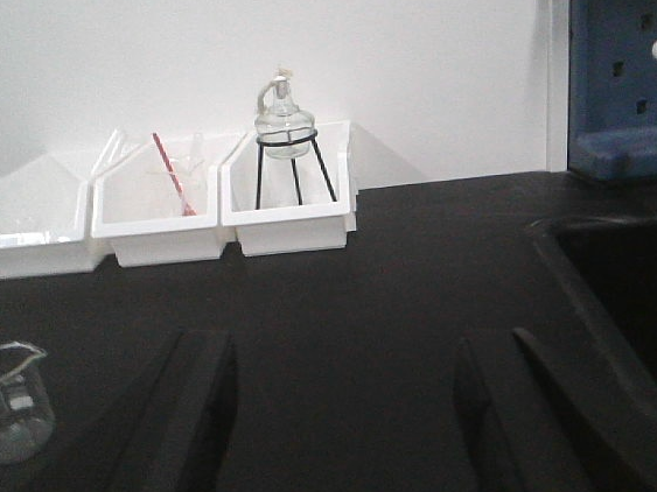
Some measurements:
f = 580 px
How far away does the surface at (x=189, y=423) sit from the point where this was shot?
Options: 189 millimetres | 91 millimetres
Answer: 91 millimetres
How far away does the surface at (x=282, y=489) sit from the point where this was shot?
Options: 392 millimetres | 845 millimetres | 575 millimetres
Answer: 392 millimetres
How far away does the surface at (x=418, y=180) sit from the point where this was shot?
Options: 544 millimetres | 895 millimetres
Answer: 895 millimetres
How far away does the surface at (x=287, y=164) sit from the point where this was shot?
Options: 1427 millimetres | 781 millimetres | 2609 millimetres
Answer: 781 millimetres
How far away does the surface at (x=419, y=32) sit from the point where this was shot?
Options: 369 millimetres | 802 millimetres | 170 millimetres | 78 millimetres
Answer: 802 millimetres
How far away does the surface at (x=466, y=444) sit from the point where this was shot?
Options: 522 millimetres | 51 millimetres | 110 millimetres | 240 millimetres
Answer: 110 millimetres
